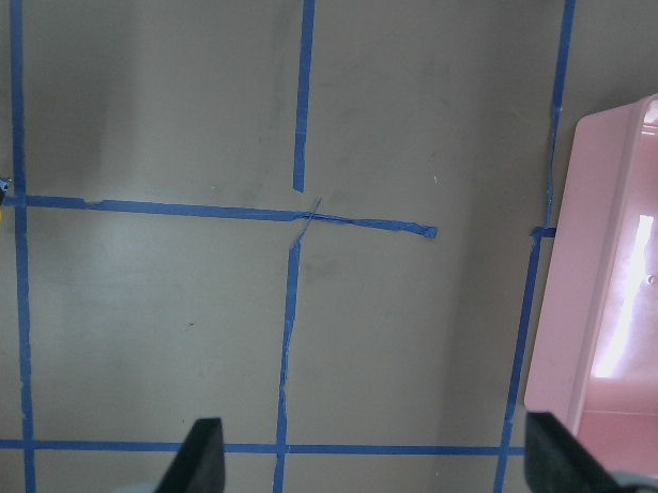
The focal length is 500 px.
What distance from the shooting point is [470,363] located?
50.0 cm

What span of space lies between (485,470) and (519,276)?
0.696 ft

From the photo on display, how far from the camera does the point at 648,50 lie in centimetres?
45.7

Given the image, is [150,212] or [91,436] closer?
[150,212]

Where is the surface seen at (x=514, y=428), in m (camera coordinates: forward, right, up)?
(0.518, 0.194, -0.191)

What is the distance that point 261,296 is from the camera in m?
0.469

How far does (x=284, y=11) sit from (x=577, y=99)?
0.279 metres

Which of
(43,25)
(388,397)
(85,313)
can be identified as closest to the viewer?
(43,25)

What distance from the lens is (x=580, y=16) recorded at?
446 millimetres

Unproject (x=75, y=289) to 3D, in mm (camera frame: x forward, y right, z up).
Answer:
(454, -231, -39)

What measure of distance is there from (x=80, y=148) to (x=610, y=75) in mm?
483

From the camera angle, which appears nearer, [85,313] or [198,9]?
[198,9]

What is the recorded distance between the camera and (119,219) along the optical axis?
446 millimetres

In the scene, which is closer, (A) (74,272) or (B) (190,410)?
(A) (74,272)

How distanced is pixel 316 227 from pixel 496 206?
0.174 metres

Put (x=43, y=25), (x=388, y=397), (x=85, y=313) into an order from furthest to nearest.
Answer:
(x=388, y=397), (x=85, y=313), (x=43, y=25)

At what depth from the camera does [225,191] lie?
0.449m

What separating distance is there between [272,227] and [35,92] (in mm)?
229

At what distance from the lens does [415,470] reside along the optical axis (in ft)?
1.697

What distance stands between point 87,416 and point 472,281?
1.292ft

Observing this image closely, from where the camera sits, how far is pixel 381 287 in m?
0.478

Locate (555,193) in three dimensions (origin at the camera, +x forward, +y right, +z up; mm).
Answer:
(475, 218, 51)

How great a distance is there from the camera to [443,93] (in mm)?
449
